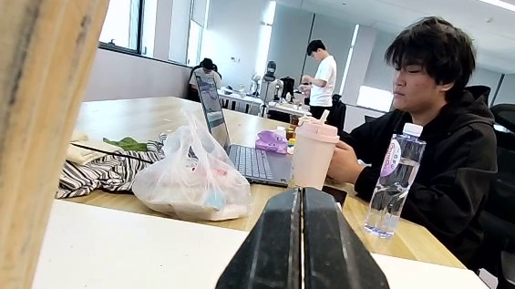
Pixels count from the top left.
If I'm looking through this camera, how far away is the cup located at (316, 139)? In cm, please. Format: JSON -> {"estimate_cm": 56.9}
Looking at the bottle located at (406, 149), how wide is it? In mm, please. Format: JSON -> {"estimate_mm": 59}
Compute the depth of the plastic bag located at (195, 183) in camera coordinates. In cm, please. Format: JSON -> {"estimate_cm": 47.2}
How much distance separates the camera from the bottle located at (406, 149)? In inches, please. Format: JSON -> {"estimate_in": 20.4}
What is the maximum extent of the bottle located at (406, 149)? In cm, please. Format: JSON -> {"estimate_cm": 23.1}
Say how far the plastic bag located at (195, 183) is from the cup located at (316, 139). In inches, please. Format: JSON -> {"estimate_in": 9.9}
